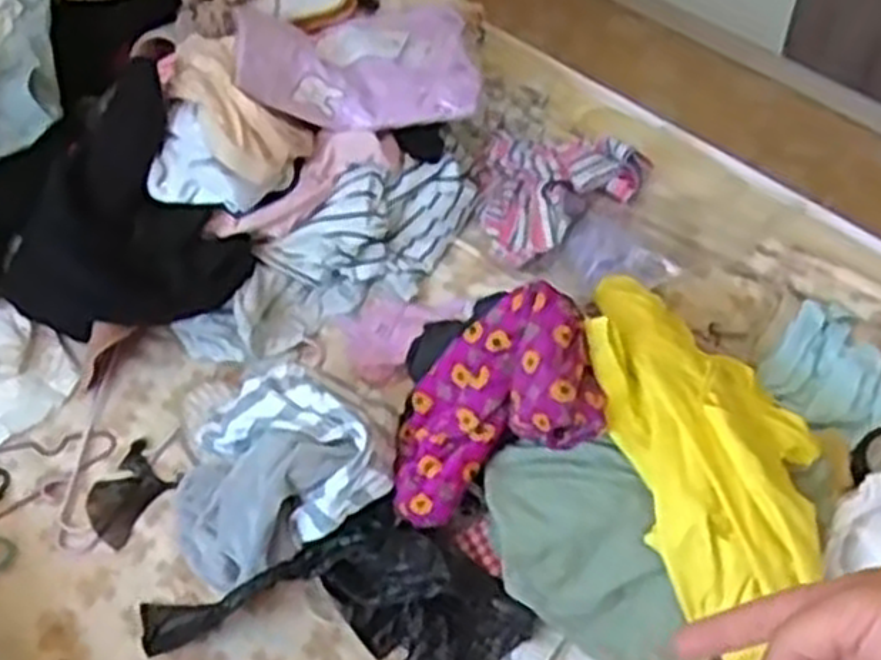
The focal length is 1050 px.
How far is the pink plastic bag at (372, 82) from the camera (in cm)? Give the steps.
Edges: (235, 70), (480, 70)
Actual span ≈ 25.3 cm
Apparent span = 480 − 235 = 245 px
Depth = focal length × actual span ÷ apparent span = 1050 × 25.3 ÷ 245 = 108.4 cm
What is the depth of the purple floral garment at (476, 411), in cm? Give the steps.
Edges: (393, 500), (598, 381)
Actual span ≈ 18.4 cm
Apparent span = √((598 − 393)² + (500 − 381)²) = 237 px
Depth = focal length × actual span ÷ apparent span = 1050 × 18.4 ÷ 237 = 81.5 cm
